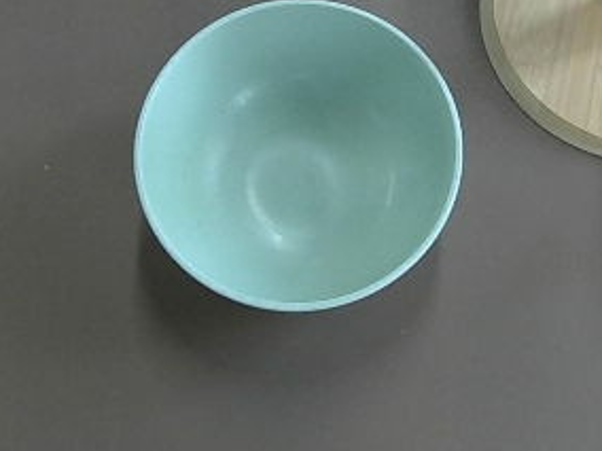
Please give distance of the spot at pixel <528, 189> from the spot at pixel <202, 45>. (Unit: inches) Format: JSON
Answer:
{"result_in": 6.4}
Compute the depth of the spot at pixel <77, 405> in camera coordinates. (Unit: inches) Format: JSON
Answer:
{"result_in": 17.2}
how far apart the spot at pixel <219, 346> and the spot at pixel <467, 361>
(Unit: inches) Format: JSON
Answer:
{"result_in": 4.3}
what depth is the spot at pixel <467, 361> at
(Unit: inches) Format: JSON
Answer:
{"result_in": 17.1}
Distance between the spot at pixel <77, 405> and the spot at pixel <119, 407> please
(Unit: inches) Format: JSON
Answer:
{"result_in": 0.7}
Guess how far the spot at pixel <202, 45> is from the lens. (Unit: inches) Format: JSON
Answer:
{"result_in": 16.3}
